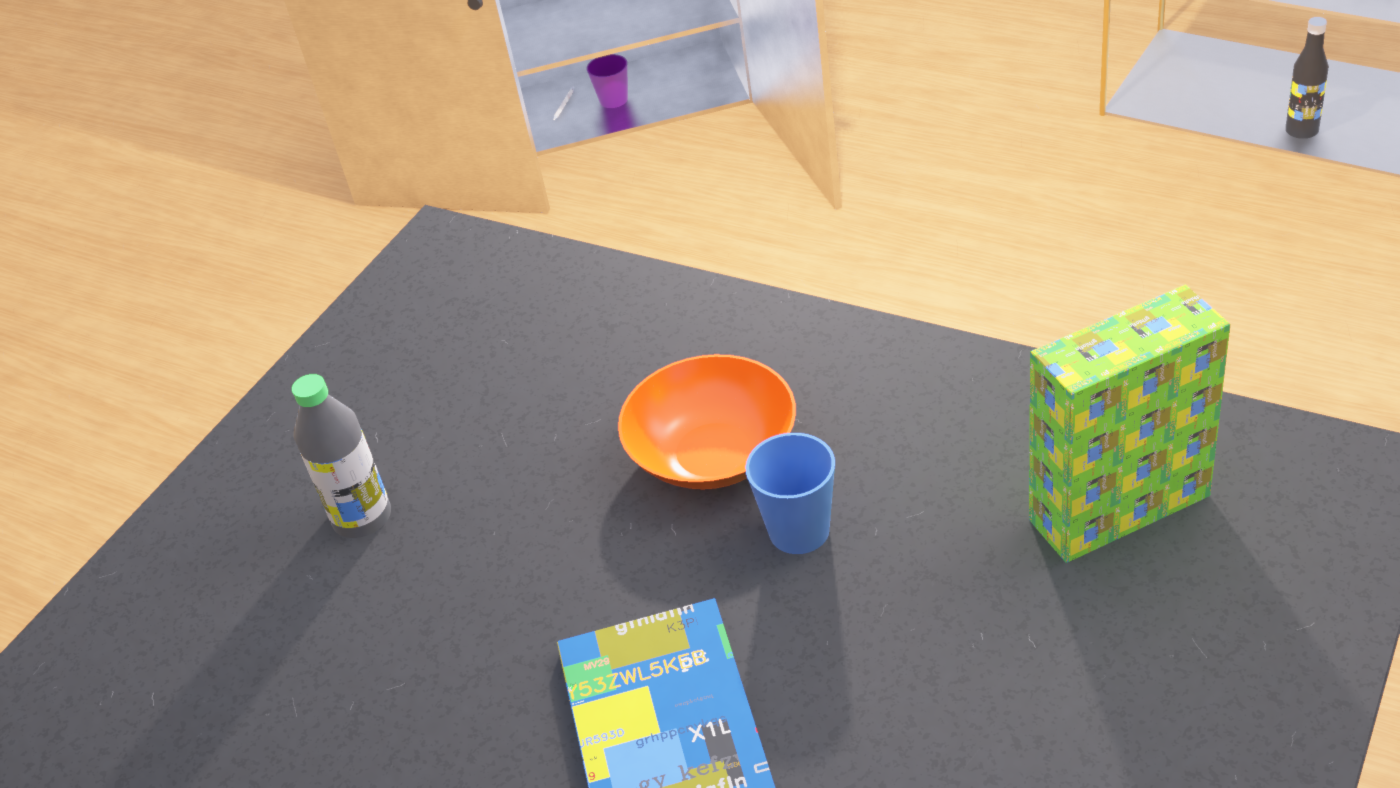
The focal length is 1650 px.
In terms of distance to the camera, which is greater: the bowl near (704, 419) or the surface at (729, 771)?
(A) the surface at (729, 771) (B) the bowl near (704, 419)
B
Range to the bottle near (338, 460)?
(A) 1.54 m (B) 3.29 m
A
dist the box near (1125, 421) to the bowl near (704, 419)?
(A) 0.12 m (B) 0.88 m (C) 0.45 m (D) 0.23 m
C
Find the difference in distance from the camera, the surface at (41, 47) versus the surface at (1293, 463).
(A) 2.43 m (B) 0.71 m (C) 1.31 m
A
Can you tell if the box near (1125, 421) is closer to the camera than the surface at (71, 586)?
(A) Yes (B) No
A
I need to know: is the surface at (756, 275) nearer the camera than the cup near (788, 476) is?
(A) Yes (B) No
B
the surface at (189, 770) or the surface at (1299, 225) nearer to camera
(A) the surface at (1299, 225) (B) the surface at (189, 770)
B
